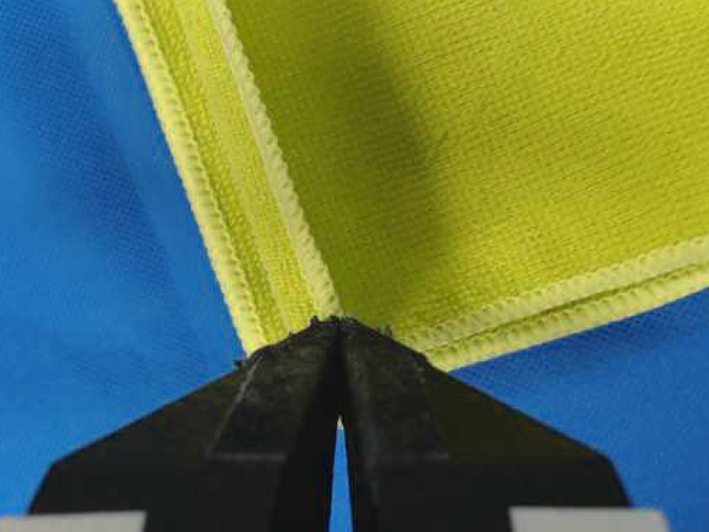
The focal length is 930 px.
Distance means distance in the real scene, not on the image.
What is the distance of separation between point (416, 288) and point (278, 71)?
5.3 cm

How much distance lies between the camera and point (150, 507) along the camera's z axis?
0.254ft

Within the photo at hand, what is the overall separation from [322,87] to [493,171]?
0.039m

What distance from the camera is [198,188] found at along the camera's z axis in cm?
17.8

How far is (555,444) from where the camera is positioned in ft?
0.295

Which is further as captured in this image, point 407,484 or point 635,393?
point 635,393

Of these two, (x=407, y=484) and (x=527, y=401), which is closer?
(x=407, y=484)

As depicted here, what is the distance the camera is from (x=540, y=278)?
0.613 feet

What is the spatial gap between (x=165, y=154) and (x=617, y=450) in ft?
0.386

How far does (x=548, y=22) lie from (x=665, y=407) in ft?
0.275

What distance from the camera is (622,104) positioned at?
18.7cm

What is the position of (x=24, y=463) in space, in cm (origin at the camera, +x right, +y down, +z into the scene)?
(-7.9, 4.7, 21.8)

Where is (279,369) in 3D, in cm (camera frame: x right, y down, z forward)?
(-1.0, 1.4, 12.2)

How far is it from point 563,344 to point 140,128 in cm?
10.4

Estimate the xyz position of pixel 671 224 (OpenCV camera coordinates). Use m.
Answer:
(0.063, -0.008, 0.185)

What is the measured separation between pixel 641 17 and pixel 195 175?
94 millimetres

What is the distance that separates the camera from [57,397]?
0.707ft

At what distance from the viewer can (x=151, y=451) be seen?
88 mm

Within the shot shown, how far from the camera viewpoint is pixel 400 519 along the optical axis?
0.257ft

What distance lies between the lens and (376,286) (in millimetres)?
188
